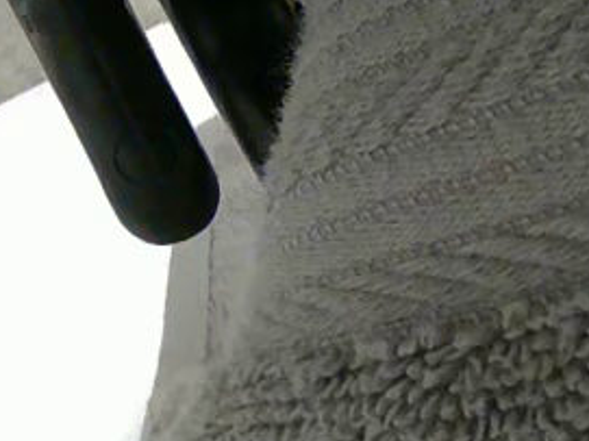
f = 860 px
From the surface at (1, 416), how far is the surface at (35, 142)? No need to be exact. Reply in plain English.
It's about 24 cm.
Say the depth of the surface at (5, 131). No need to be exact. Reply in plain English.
60 cm from the camera.
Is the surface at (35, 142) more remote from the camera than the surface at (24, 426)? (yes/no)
Yes.
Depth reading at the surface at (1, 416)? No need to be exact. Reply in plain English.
Depth: 38 cm.
